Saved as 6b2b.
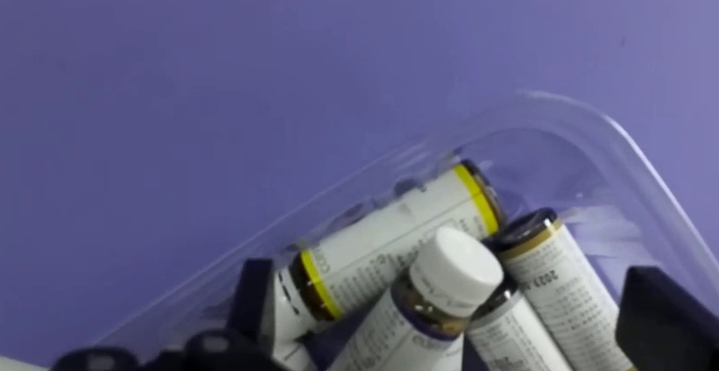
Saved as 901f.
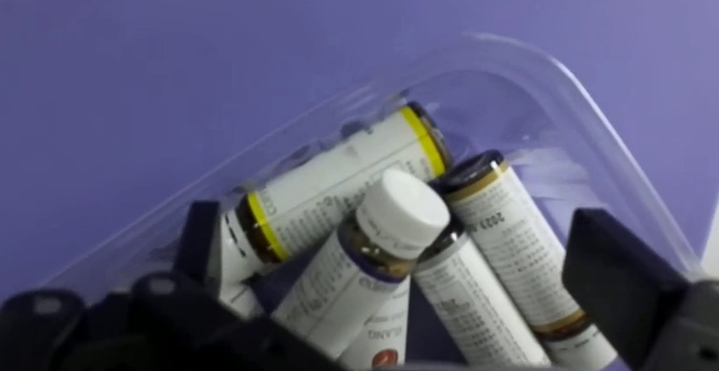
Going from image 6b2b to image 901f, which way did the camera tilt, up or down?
Down
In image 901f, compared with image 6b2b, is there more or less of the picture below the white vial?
More
